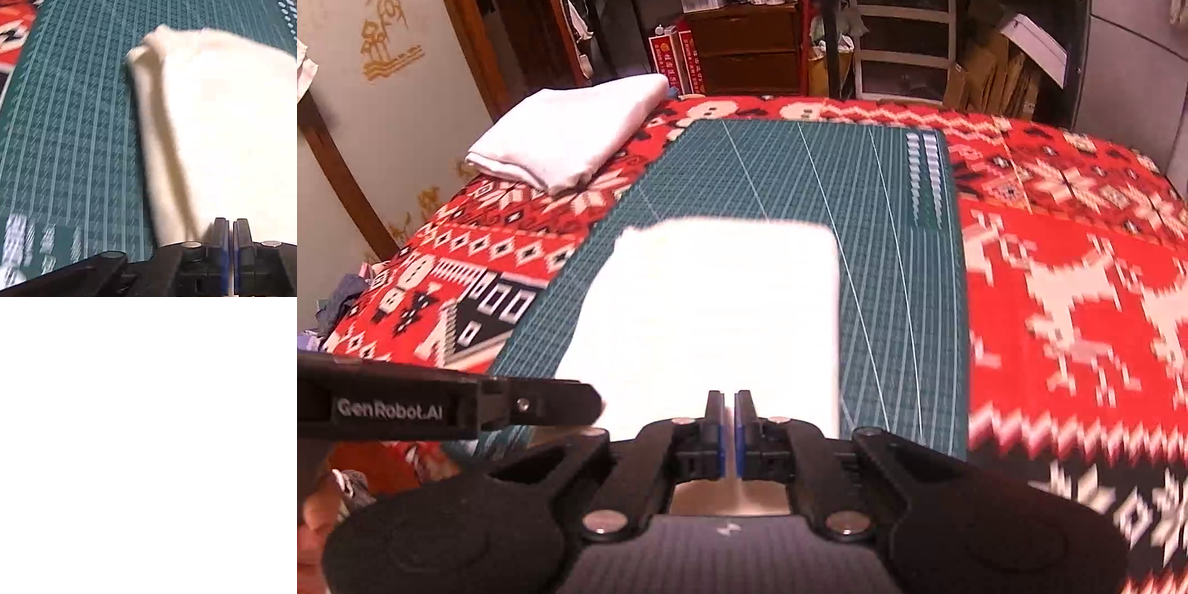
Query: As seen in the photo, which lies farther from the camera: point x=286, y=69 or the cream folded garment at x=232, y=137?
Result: point x=286, y=69
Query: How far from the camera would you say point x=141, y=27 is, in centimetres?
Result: 29.7
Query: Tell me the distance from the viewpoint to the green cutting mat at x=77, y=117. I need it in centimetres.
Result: 22.6
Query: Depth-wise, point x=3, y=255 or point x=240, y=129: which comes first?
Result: point x=3, y=255
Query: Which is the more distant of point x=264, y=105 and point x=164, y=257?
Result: point x=264, y=105
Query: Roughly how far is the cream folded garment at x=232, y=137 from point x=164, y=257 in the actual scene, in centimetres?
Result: 11.4
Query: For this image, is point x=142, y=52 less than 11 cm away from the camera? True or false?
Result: False.
